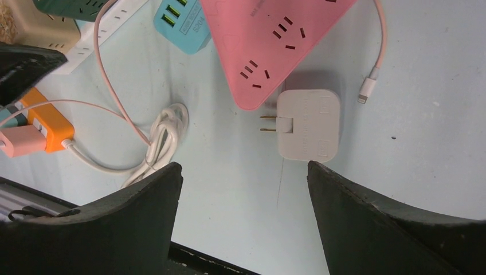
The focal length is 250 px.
Prompt: How far am I from the pink power strip, measured at the fingertips?
Response: Estimated at 107 mm.

Prompt: Please say if the plug at x=308, y=130 is on the left or right of the tool.
Response: The answer is right.

Prompt: Along the gripper's pointing direction, would the plug at x=308, y=130 lie beyond a 37 mm advance?
Response: Yes.

